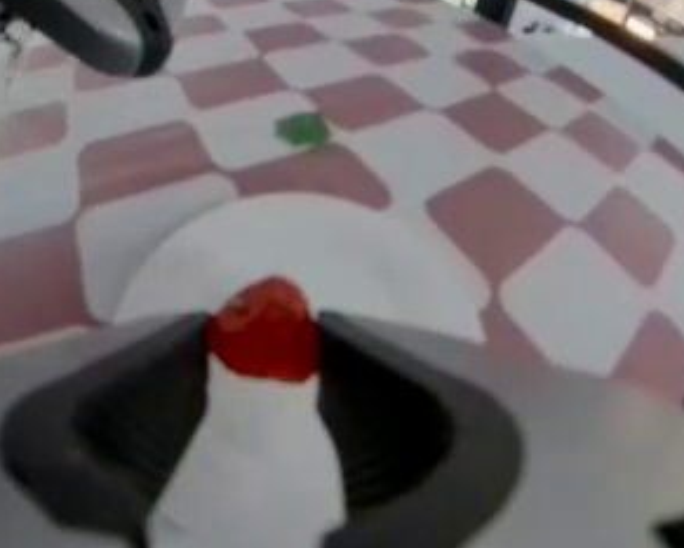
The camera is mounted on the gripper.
Question: Report the depth value at the strawberry @ (264, 335). Give it in cm. Reply in plain English.
Answer: Maybe 11.3 centimetres.

Question: How far away from the viewer does the plate @ (203, 243) sit? Give it in cm. Reply in plain English.
Answer: Roughly 15.9 centimetres from the viewpoint.

Question: How far back from the lens is the spot at (83, 43)? Give it in cm. Reply in plain English.
Answer: About 7.7 centimetres from the camera.

Question: Between the plate @ (203, 243) and the strawberry @ (264, 335), what's the distance? Give it in cm. Reply in plain English.
Answer: I'd say 6.9 centimetres.

